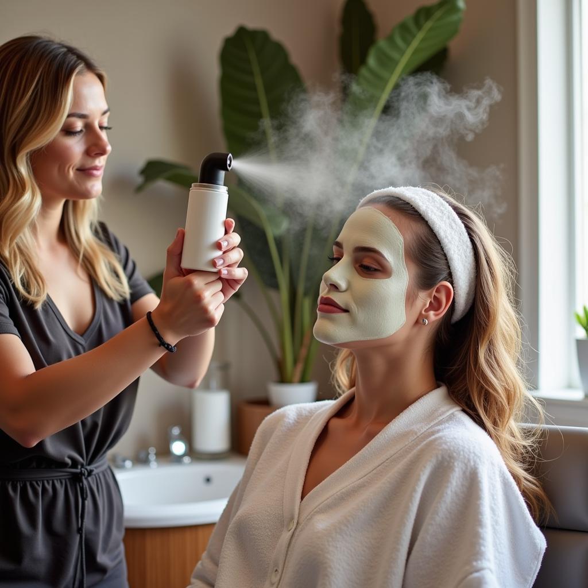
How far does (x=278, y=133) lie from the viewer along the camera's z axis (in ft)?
8.54

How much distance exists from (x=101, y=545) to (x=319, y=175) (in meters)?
1.49

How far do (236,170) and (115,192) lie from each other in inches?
17.5

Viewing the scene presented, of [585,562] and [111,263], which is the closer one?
[585,562]

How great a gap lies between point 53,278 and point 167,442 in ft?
4.31

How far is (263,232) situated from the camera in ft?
8.64

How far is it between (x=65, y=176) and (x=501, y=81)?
1.48m

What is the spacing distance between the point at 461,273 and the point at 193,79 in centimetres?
172

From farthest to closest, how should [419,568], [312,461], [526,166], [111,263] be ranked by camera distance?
[526,166]
[111,263]
[312,461]
[419,568]

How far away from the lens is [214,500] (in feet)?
7.77

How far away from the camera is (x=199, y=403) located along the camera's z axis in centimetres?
260

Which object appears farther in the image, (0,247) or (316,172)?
(316,172)

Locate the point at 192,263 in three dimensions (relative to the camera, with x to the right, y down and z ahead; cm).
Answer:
(-16, -5, 114)

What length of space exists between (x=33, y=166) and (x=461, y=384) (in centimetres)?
94

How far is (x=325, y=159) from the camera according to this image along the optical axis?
8.39 feet

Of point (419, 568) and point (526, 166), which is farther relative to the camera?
point (526, 166)

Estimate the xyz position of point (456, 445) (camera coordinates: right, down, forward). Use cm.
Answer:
(25, 24, 115)

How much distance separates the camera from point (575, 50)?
2.24 m

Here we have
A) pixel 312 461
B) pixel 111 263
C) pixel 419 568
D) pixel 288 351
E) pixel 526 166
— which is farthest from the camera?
pixel 288 351

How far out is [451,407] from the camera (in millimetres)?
1271

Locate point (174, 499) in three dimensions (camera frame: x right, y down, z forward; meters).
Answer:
(-0.41, 0.70, 2.49)

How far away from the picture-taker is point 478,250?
4.33 ft

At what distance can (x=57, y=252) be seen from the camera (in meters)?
1.56
